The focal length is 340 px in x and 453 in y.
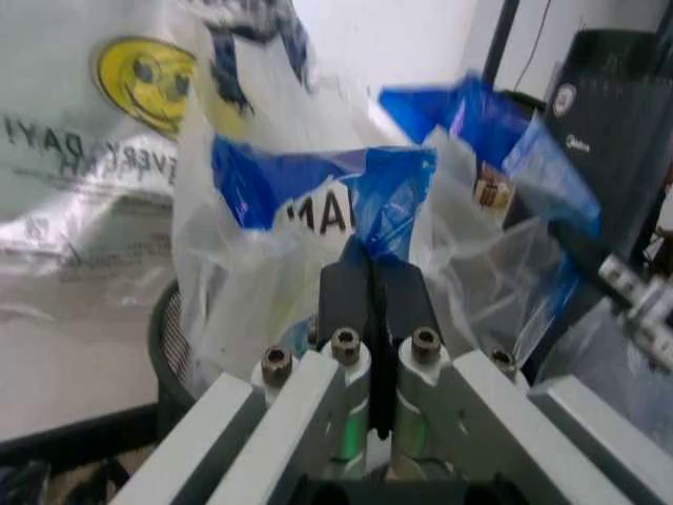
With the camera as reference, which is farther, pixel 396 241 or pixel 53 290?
pixel 53 290

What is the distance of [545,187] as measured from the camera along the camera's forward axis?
0.236 metres

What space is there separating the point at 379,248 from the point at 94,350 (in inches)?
16.08

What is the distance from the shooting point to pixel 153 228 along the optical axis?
1.078ft

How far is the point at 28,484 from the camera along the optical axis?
1.251 ft

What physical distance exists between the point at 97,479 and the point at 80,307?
20.5 centimetres

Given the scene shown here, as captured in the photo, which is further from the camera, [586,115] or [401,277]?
[586,115]

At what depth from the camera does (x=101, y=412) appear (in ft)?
1.372

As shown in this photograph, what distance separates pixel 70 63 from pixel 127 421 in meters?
0.330

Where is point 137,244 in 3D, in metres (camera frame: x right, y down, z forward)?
(-0.190, -0.006, 0.326)

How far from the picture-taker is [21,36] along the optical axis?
0.255 metres

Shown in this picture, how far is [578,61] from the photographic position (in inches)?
24.52

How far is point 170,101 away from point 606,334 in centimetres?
69.4

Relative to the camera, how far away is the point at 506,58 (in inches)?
45.85

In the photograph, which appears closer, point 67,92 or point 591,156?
point 67,92

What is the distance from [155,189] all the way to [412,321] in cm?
30.2

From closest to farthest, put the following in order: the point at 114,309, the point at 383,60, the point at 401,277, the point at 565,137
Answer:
the point at 401,277 < the point at 114,309 < the point at 383,60 < the point at 565,137

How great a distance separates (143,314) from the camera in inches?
13.84

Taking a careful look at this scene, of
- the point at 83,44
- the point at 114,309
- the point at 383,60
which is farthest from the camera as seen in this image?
the point at 383,60

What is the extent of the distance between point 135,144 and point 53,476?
32.5 centimetres

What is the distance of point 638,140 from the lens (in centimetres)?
52.6

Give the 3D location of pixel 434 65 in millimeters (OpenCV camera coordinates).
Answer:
(176, -246, 593)

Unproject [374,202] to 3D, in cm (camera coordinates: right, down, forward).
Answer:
(1.5, -1.4, 12.2)
